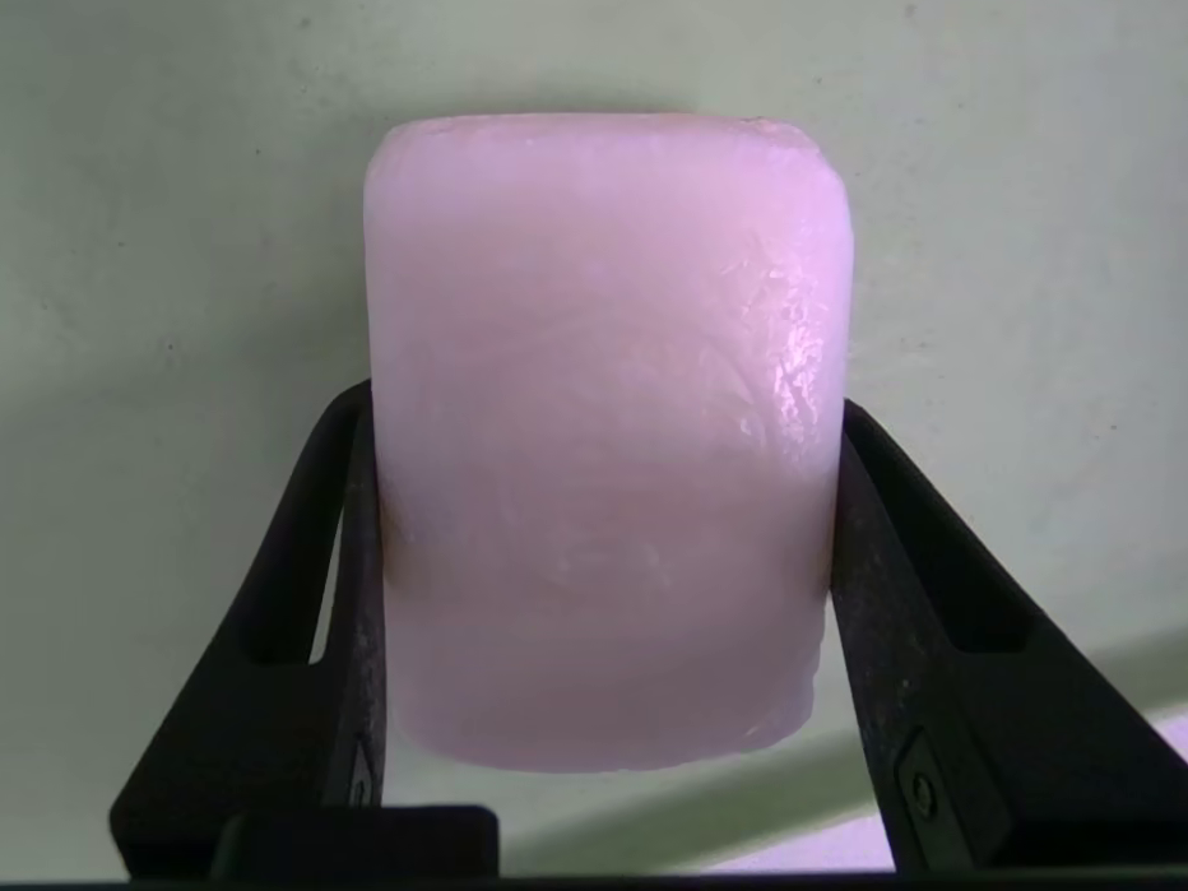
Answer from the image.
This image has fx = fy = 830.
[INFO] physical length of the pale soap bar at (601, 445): 9.0 centimeters
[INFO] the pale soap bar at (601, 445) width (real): 6.4 centimeters
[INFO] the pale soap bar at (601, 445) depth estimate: 10.8 centimeters
